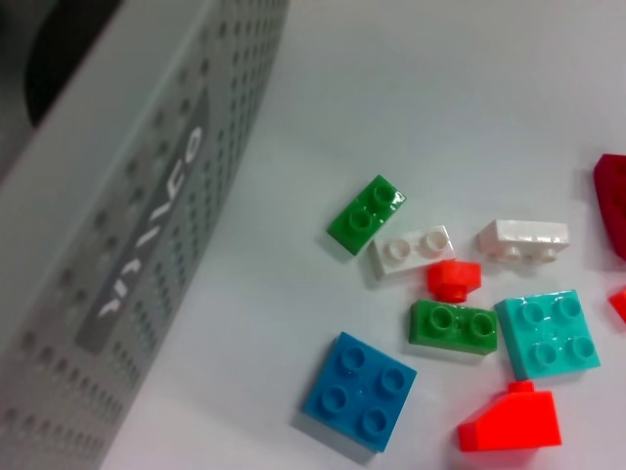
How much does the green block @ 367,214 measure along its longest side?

It comes to about 32 mm.

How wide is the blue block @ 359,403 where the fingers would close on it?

Probably around 31 mm.

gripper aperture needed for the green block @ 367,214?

The green block @ 367,214: about 16 mm.

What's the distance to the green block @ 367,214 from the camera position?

Somewhere near 233 mm.

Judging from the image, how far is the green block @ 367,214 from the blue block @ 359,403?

That's roughly 72 mm.

